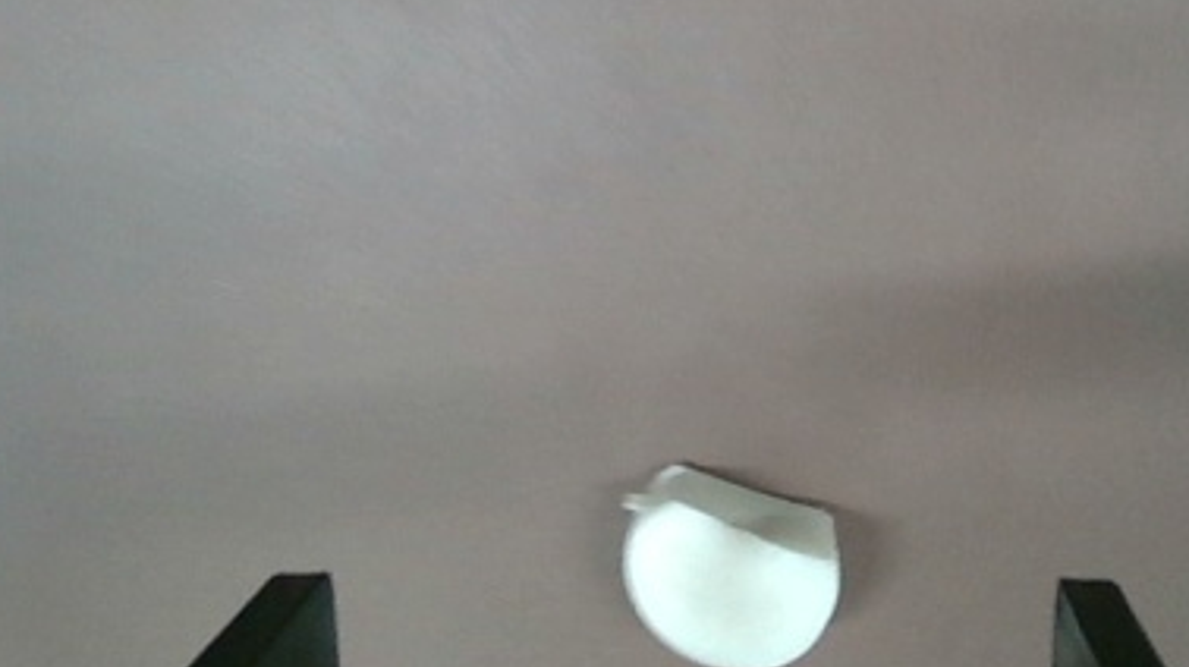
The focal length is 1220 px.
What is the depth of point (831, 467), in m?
0.364
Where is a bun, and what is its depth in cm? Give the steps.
Location: (734, 574)
Edges: (624, 543), (835, 608)
Apparent span = sqrt((835 - 624)^2 + (608 - 543)^2) = 221 px
True span ≈ 6.1 cm
Distance from the camera = focal length * true span / apparent span = 1220 * 6.1 / 221 = 33.7 cm
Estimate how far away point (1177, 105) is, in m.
0.344
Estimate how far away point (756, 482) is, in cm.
36.6
